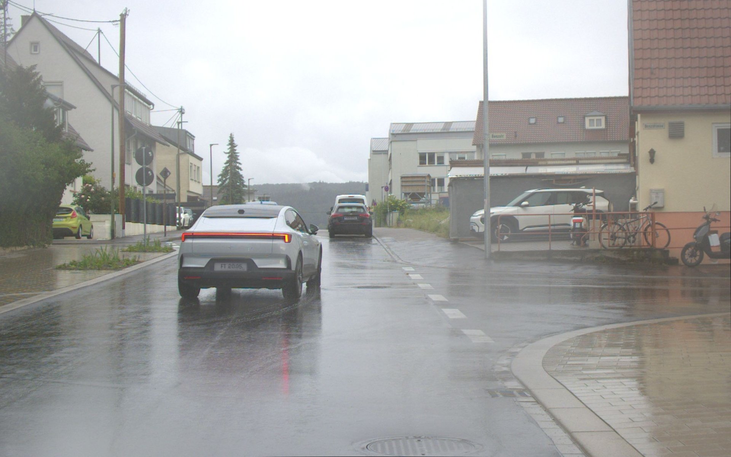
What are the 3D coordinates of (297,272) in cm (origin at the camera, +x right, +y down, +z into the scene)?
(-103, 77, 2058)

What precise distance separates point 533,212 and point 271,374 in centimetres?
1935

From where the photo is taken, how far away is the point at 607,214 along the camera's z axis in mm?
31565

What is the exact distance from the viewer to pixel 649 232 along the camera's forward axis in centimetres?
3143

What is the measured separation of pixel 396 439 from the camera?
869cm

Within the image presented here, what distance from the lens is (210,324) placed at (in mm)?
20442

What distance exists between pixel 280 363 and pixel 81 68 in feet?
196

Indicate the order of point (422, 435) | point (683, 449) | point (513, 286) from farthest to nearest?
point (513, 286), point (422, 435), point (683, 449)

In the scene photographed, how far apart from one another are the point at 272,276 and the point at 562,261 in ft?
42.5

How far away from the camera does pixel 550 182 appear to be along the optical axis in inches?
1640

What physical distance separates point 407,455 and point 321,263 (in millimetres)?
14706

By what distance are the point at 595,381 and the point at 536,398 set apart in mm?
905

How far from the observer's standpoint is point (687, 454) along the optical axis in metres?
7.79

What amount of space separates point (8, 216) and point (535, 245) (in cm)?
1418

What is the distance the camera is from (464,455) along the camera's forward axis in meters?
8.13

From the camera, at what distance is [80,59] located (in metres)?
76.9

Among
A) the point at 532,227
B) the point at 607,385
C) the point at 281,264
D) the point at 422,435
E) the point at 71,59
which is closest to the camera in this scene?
the point at 422,435

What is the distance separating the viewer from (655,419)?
9095mm

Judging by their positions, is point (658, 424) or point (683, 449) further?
point (658, 424)

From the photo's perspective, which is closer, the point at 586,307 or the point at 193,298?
the point at 193,298

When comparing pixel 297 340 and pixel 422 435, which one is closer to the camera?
pixel 422 435

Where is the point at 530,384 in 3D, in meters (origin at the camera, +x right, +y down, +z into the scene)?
(1.42, 1.35, 11.05)

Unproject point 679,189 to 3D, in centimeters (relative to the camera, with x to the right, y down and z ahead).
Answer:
(786, -84, 3239)
